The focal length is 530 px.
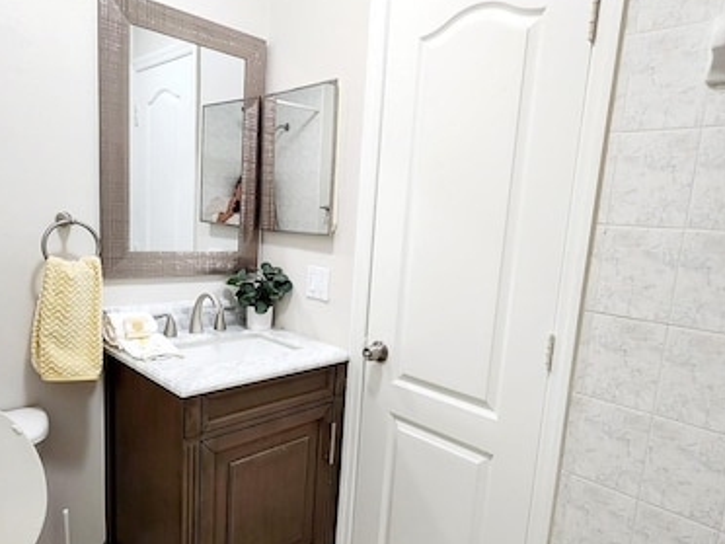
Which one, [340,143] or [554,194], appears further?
[340,143]

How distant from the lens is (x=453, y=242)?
1487 mm

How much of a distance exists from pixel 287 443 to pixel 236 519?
0.26 m

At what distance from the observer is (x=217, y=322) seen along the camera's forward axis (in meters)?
1.94

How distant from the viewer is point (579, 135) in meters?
1.24

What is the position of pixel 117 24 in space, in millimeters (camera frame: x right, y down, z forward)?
(-751, -749, 1668)

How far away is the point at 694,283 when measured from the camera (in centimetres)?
106

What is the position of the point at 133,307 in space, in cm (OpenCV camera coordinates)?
(-78, 13, 177)

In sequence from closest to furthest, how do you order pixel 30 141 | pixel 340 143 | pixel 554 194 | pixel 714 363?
1. pixel 714 363
2. pixel 554 194
3. pixel 30 141
4. pixel 340 143

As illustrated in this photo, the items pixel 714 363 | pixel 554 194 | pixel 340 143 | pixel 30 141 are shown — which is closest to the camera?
pixel 714 363

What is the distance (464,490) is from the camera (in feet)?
4.84

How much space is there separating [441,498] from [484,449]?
0.77ft

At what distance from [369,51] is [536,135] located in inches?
25.2

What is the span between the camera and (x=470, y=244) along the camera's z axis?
4.75 feet

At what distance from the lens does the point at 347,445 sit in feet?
5.83

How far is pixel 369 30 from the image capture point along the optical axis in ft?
5.55

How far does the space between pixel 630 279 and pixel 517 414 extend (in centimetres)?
44

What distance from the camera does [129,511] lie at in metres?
1.66

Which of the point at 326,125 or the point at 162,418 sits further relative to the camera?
the point at 326,125

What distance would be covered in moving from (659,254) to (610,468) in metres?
0.49

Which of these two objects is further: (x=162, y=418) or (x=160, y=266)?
(x=160, y=266)

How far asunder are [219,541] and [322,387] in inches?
21.6

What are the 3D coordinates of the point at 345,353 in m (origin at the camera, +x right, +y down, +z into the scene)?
(-0.06, 0.28, 1.76)
